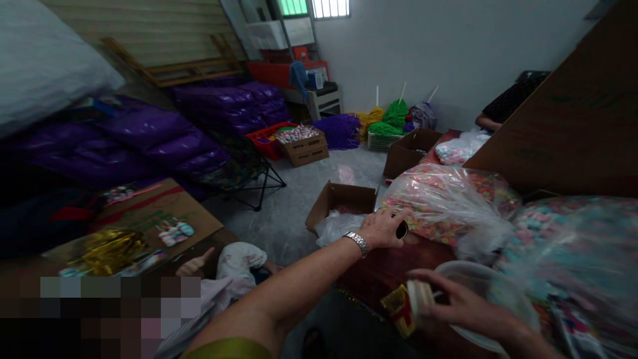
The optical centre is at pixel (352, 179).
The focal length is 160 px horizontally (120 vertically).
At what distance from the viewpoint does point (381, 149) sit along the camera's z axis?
6.187 ft

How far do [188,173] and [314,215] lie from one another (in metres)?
1.00

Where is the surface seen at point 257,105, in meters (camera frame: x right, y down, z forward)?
(-0.983, -1.016, 1.655)

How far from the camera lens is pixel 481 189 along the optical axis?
529 millimetres

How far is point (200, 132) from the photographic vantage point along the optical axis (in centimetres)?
110.0

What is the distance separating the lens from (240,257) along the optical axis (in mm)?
741

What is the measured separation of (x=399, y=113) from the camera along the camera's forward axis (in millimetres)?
1673

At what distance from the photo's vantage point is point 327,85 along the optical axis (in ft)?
6.13

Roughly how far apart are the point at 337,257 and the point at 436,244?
34.7cm

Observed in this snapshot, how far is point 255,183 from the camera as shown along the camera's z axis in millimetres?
1497

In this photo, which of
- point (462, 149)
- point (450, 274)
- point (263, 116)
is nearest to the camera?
point (450, 274)

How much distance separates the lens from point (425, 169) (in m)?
0.66

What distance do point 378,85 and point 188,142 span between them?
71.31 inches

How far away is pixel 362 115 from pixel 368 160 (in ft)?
2.88

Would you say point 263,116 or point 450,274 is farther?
point 263,116

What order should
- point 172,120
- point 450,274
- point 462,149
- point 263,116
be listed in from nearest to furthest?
point 450,274
point 462,149
point 172,120
point 263,116

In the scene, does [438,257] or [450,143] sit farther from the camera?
[450,143]

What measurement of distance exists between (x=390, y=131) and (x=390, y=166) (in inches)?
21.22

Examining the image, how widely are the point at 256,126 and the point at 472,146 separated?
76.45 inches

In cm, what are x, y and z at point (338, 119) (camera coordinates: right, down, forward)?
(-16.4, -95.2, 191.0)

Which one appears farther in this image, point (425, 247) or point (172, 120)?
point (172, 120)

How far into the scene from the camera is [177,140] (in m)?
1.04

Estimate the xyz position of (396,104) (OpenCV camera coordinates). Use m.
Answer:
(0.462, -1.042, 1.666)
